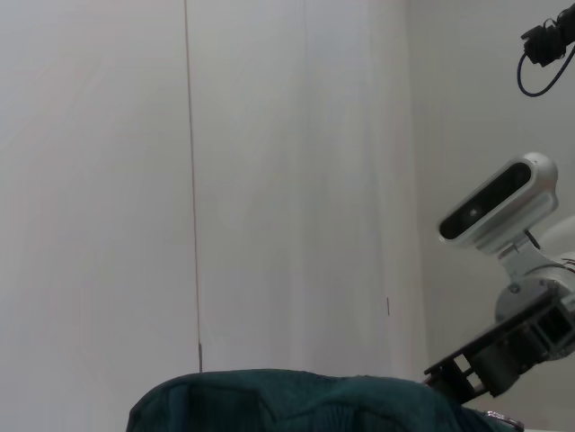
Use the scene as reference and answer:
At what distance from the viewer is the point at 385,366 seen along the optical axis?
4.116ft

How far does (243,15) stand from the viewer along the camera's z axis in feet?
2.63

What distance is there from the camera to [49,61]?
0.49 metres

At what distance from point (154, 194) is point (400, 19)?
126.9cm

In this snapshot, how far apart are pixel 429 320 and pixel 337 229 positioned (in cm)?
72.3

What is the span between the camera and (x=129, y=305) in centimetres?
55.3

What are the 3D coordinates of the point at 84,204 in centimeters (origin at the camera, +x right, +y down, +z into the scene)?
(-18.4, -1.3, 51.2)

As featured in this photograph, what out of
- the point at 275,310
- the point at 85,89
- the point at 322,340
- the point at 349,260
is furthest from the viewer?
the point at 349,260

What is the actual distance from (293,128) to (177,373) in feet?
1.53

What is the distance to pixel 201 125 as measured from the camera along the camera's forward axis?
68.5cm

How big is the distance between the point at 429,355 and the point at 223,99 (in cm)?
117.0

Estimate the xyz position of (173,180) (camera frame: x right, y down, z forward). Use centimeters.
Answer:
(-12.4, -4.4, 62.8)

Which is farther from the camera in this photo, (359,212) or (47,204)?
(359,212)

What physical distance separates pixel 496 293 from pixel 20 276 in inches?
54.06

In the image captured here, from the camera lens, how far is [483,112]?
1.59 m

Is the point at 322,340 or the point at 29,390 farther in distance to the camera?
the point at 322,340

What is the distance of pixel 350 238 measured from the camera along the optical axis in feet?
3.67

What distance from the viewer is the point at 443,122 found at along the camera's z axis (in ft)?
5.40

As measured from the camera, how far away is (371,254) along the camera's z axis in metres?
1.23

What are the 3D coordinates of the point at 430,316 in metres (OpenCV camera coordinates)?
(0.442, 0.290, 1.631)

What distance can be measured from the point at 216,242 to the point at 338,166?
0.46m

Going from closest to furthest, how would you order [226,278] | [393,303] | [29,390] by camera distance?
[29,390]
[226,278]
[393,303]

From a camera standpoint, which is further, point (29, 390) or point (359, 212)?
point (359, 212)
